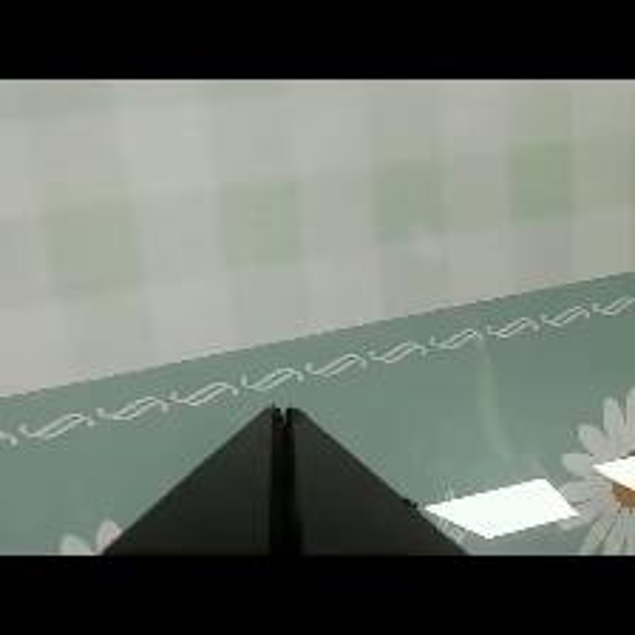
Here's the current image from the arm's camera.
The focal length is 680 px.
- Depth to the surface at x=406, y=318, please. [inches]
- 14.2 in.
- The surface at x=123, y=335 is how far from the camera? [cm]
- 32.0 cm.
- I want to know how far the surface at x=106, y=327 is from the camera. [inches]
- 12.5 in.
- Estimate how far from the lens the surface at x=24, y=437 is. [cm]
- 31.5 cm.
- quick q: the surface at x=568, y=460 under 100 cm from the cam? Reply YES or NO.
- YES.
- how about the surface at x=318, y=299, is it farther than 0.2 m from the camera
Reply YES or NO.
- YES.
